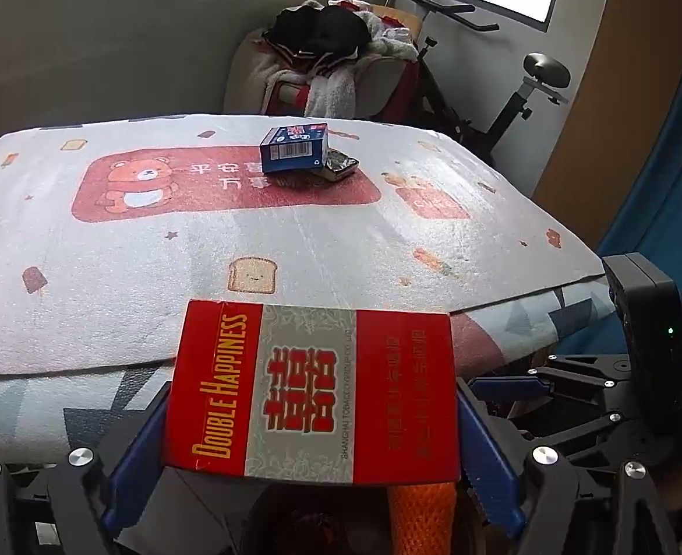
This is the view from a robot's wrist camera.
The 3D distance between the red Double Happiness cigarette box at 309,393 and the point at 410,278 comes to 25.3cm.
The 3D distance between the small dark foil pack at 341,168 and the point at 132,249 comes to 27.9cm.
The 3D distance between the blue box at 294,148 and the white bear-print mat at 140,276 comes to 23.9cm.
